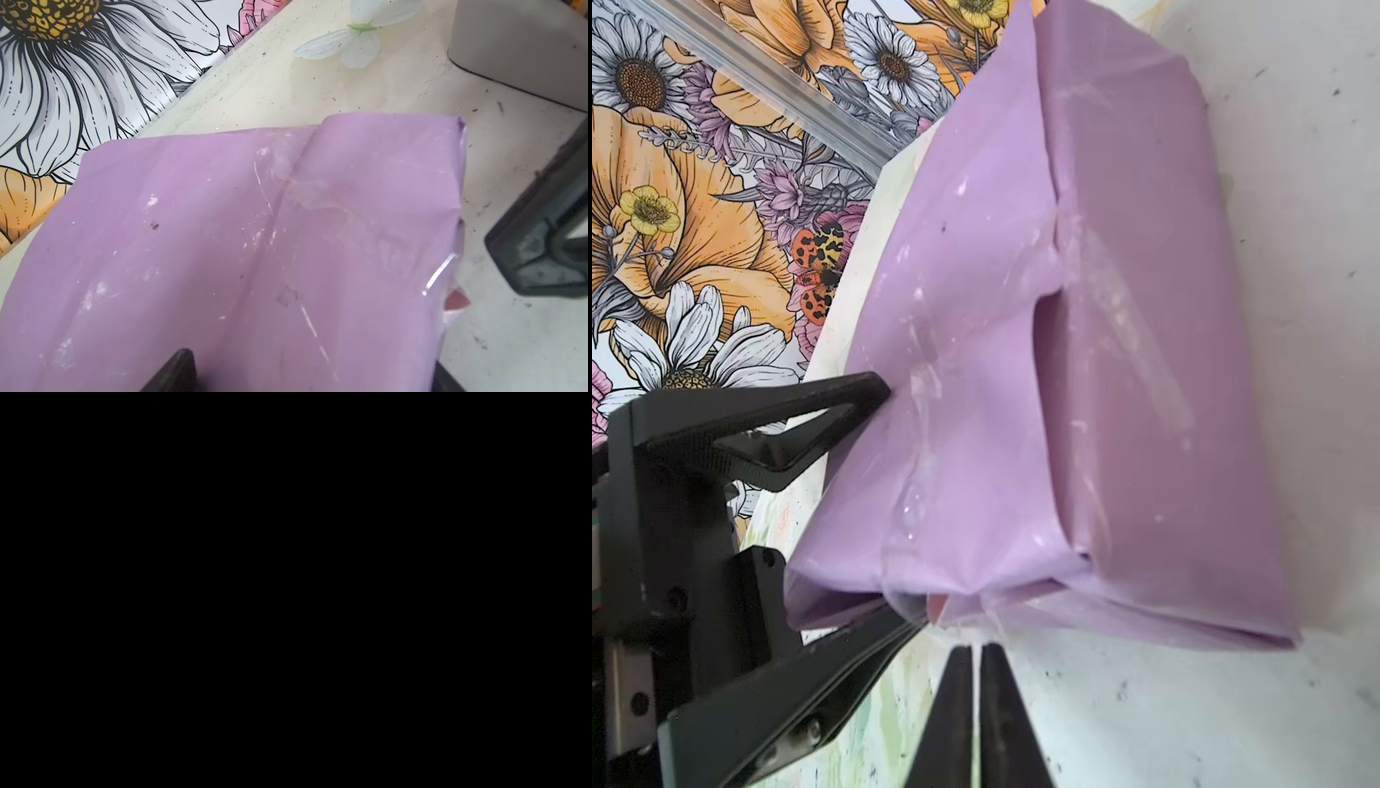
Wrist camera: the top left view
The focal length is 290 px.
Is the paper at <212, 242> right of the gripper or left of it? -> I'd say left.
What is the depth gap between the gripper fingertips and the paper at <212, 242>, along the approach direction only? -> Something like 0.036 meters.
